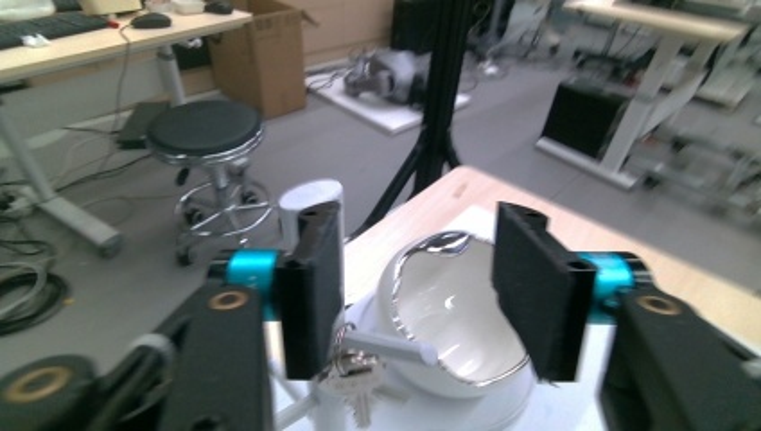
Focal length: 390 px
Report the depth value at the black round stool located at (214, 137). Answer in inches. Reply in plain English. Around 41.9 inches.
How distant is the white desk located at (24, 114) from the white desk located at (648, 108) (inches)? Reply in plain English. Looks like 94.2 inches.
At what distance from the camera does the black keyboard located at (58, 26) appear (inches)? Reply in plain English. I'd estimate 43.3 inches.
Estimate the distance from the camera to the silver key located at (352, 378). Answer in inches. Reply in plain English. That's 6.4 inches.
